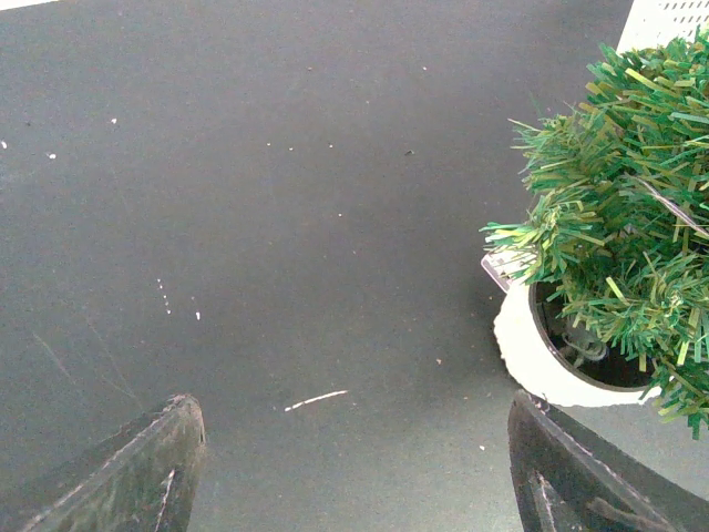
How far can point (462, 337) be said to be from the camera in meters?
0.32

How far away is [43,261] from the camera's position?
0.31 metres

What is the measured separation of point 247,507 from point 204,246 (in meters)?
0.18

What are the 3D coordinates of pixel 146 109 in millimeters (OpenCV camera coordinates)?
(-189, -144, 389)

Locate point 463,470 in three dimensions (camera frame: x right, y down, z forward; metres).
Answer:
(0.069, 0.130, 0.279)

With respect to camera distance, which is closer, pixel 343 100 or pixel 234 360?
pixel 234 360

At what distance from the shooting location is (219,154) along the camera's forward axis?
1.230 ft

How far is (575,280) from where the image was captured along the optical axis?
0.20m

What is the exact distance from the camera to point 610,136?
0.19 meters

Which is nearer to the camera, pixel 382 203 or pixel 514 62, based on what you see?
pixel 382 203

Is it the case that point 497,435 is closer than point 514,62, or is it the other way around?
point 497,435

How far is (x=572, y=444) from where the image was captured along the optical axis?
2.68 inches

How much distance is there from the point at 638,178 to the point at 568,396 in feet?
0.51

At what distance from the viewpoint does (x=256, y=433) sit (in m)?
0.28

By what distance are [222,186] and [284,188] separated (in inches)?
2.00

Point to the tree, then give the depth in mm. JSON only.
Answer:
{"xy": [620, 200], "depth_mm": 191}

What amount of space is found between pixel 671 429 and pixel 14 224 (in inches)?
19.88

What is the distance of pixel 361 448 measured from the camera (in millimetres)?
279
